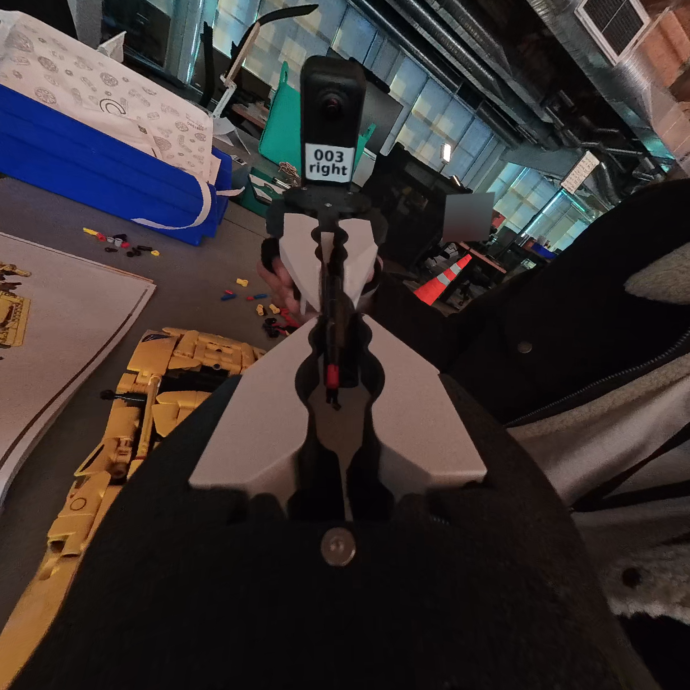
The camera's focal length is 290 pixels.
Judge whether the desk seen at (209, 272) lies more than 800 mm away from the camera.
No.
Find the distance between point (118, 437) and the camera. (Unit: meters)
The depth is 0.179 m.
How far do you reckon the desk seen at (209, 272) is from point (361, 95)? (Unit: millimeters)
I get 311 mm.
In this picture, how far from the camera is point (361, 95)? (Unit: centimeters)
It's 19.9 cm away.
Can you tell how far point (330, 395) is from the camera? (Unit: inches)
I'd estimate 5.4 in.
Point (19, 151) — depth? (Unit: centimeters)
Close to 34.0 cm.
